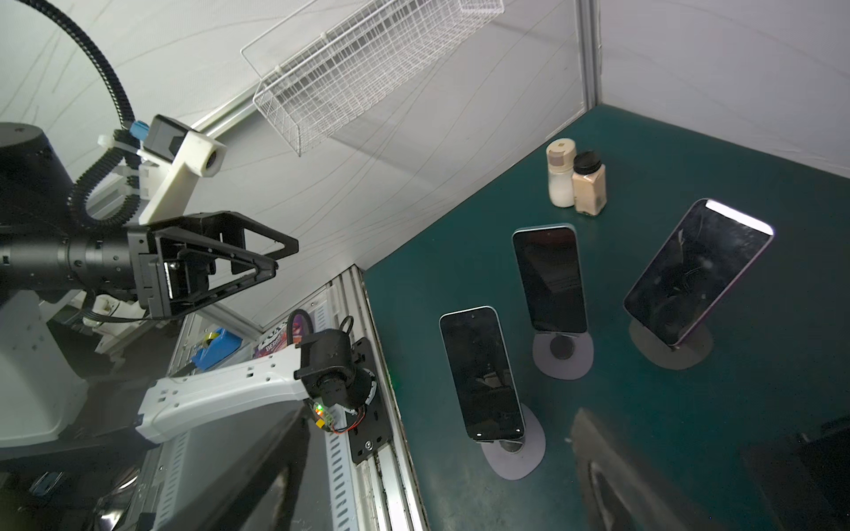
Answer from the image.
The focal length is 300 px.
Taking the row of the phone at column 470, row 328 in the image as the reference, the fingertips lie below it.
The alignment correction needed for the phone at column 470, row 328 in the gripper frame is 4 cm to the right and 14 cm down.
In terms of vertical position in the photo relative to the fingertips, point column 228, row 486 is further down.
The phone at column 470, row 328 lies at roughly 34 cm from the camera.
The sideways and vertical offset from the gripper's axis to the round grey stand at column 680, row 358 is 30 cm to the right and 19 cm down.
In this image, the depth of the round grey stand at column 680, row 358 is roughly 37 cm.
